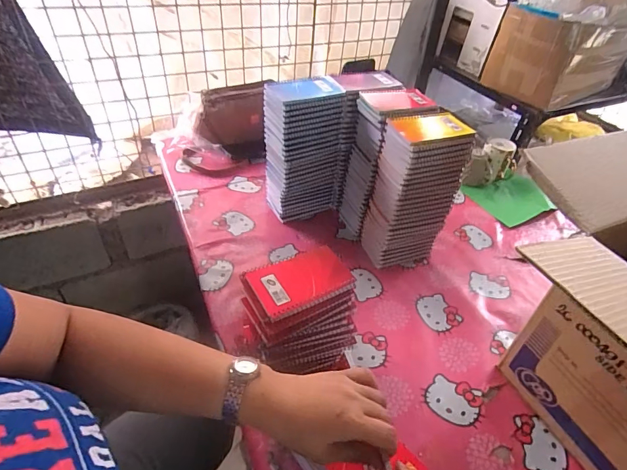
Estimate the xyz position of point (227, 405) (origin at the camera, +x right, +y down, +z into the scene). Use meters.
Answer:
(-0.079, 0.158, 0.363)

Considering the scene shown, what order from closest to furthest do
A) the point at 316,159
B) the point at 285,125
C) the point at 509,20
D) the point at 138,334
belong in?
the point at 138,334 < the point at 285,125 < the point at 316,159 < the point at 509,20

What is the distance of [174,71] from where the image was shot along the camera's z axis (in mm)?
1044

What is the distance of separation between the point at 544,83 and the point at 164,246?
1194 millimetres

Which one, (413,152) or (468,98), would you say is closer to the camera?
(413,152)

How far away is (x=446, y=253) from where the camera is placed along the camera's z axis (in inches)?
32.67

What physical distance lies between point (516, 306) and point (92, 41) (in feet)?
3.596

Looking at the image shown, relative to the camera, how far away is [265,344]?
0.488 meters

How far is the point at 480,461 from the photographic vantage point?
0.527 meters

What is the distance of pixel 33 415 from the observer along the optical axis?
263mm

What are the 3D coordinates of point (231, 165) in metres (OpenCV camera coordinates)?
(-0.210, -0.179, 1.008)

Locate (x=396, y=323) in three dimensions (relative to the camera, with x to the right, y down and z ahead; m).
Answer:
(0.150, 0.160, 0.693)

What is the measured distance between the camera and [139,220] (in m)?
1.217

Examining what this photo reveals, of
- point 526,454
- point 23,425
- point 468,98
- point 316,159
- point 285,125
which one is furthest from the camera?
point 468,98

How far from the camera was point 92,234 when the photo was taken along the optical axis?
45.40 inches

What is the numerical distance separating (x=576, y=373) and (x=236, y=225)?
659 millimetres

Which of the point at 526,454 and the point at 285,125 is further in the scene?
the point at 285,125

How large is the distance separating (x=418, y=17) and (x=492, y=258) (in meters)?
0.857

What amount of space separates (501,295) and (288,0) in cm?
93.7

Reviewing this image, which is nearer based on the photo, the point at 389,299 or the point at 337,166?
the point at 389,299

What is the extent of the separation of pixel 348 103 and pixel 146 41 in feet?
1.886

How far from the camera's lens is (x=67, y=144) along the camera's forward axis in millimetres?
1040

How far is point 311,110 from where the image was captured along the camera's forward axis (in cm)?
73.0
